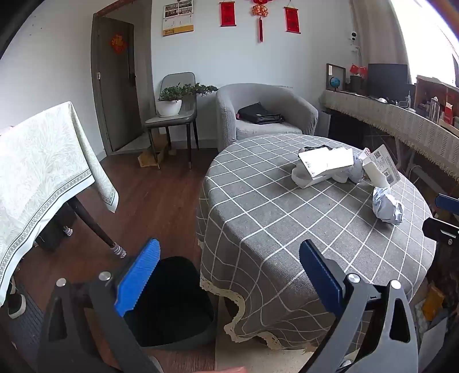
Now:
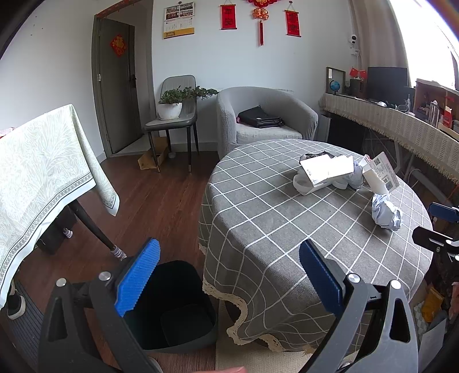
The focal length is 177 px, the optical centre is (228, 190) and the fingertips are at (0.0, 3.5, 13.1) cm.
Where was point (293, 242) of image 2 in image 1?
[291, 235]
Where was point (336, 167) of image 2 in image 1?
[335, 160]
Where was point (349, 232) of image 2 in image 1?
[350, 226]
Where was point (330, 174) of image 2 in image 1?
[329, 166]
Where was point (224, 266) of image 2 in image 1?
[220, 261]
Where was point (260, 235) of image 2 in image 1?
[256, 227]
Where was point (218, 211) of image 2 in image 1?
[214, 204]
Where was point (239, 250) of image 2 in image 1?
[236, 244]
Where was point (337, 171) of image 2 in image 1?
[336, 163]
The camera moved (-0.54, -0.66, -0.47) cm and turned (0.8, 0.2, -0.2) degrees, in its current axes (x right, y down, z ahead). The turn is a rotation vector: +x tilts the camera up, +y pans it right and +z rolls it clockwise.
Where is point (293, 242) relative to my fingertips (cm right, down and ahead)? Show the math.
Match in image 1: (291, 235)
Lens distortion: small
Without the rotation = (291, 235) rotated by (-0.8, -0.2, 0.2) degrees = (290, 238)
Parallax in y = 238 - 242 = -4 px, too small to triangulate
Estimated depth ≈ 18.2 cm
Right of the camera ≈ 7.3 cm
Down from the camera ≈ 5.9 cm
From the fingertips = (right, down, depth) - fingertips = (7.3, 5.9, 18.2) - (0.0, 3.5, 13.1) = (7.3, 2.4, 5.1) cm
If I closed now, would that point be between the fingertips? no
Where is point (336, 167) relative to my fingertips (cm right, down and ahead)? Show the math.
Match in image 1: (335, 160)
Lens distortion: too large to triangulate
Estimated depth ≈ 21.4 cm
Right of the camera ≈ 15.2 cm
Down from the camera ≈ -3.1 cm
From the fingertips = (right, down, depth) - fingertips = (15.2, -3.1, 21.4) - (0.0, 3.5, 13.1) = (15.2, -6.6, 8.3) cm
If I closed now, would that point be between the fingertips? no
